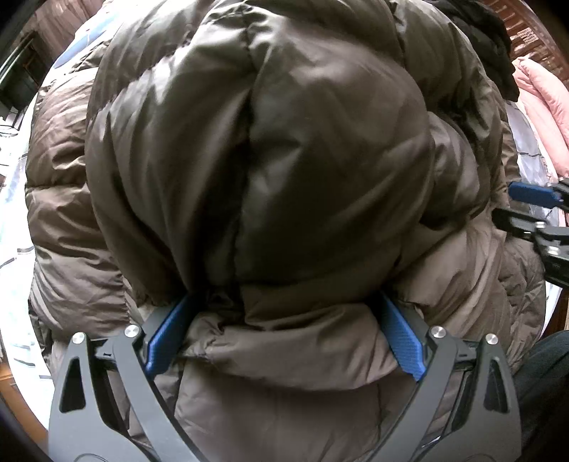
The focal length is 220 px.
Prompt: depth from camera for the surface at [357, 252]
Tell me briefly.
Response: The surface at [357, 252] is at a depth of 7.7 cm.

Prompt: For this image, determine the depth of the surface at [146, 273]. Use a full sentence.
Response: The picture puts the surface at [146, 273] at a depth of 8.7 cm.

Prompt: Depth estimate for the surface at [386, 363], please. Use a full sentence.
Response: Along the camera's viewing axis, the surface at [386, 363] is 7.8 cm out.

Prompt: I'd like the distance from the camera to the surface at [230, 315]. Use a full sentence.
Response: The distance between the lens and the surface at [230, 315] is 9.3 cm.

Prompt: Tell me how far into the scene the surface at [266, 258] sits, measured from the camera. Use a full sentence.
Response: The surface at [266, 258] has a depth from the camera of 7.6 cm.

